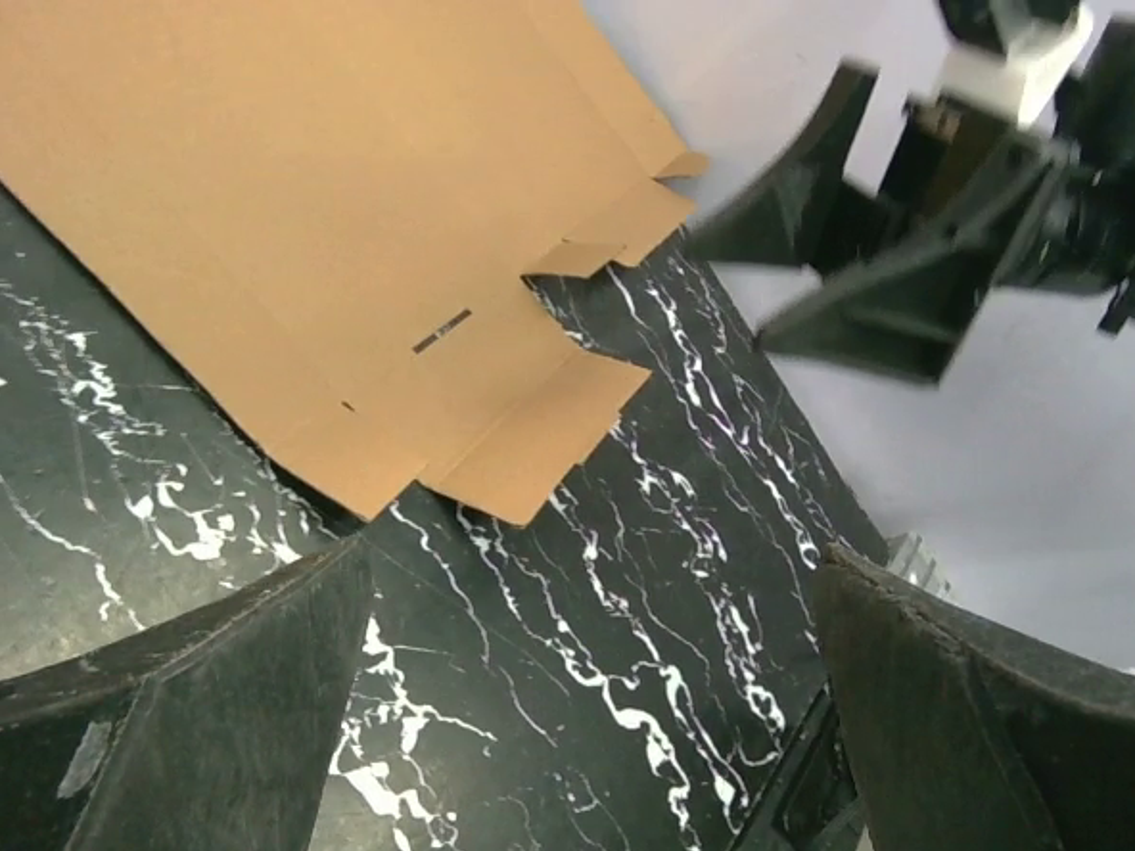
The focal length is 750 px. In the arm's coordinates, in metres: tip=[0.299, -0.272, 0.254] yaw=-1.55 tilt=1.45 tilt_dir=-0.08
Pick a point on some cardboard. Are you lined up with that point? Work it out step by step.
Cardboard: at (317, 190)
Where the gripper would land if lowered vertically: (213, 733)
Gap right in the image ≈ -0.023 m (measured parallel to the ground, though from here the point appears right of the landing spot)
Gap up in the image ≈ 0.305 m
Image right, in the arm's axes = (cos(yaw), sin(yaw)) = (cos(-1.55), sin(-1.55)) = (0.021, -1.000)
Image up, in the arm's axes = (-sin(yaw), cos(yaw)) = (1.000, 0.021)
Move = gap right × image right + gap up × image up = -0.023 × (0.021, -1.000) + 0.305 × (1.000, 0.021) = (0.305, 0.029) m
New position = tip + move = (0.299, -0.272) + (0.305, 0.029) = (0.604, -0.243) m
Distance to move = √(0.305² + 0.029²) = 0.306 m
Lined up (within 0.02 m)? 0.306 ≥ 0.02, so no
